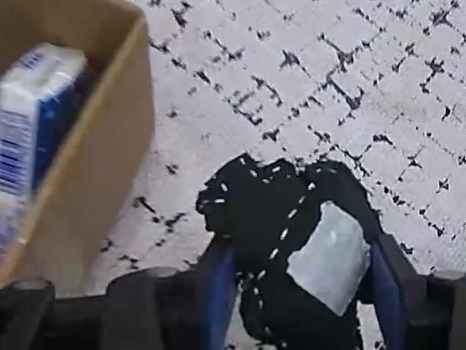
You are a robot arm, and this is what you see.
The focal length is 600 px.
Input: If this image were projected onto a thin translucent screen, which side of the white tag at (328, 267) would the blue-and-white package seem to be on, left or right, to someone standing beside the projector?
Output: left
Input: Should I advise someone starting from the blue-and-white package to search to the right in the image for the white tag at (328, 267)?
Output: yes
